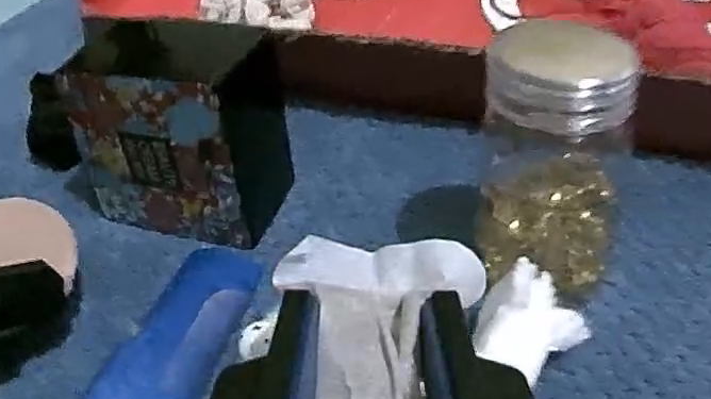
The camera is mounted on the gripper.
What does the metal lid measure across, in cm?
3.8

